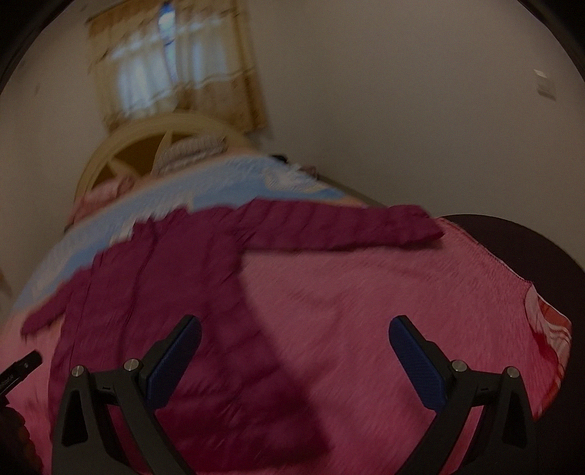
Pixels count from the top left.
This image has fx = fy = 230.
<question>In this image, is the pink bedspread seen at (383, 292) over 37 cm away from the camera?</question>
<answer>Nope.</answer>
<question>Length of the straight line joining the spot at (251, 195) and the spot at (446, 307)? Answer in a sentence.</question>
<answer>Measured in 3D, the distance from the spot at (251, 195) to the spot at (446, 307) is 56.4 cm.</answer>
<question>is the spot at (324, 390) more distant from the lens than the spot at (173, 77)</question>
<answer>Nope.</answer>
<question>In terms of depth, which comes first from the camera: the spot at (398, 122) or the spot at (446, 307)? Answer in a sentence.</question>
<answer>Looking at the spot at (398, 122) and the spot at (446, 307), what sits nearer the lens is the spot at (446, 307).</answer>
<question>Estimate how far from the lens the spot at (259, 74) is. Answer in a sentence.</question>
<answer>From the lens, the spot at (259, 74) is about 150.4 cm away.</answer>
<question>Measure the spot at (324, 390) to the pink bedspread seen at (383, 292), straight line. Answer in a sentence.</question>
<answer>The 3D distance between the spot at (324, 390) and the pink bedspread seen at (383, 292) comes to 14.6 cm.</answer>
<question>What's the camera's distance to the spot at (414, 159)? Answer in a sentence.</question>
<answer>The camera sees the spot at (414, 159) at a depth of 104.7 cm.</answer>
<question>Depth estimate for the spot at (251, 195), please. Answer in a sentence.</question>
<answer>Seen from the camera, the spot at (251, 195) lies at a depth of 63.7 cm.</answer>
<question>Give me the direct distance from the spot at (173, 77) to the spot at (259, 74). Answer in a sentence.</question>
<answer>The 3D distance between the spot at (173, 77) and the spot at (259, 74) comes to 74.1 cm.</answer>
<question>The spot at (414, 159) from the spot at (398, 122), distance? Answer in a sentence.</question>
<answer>In the real scene, the spot at (414, 159) and the spot at (398, 122) are separated by 23.3 cm, point to point.</answer>
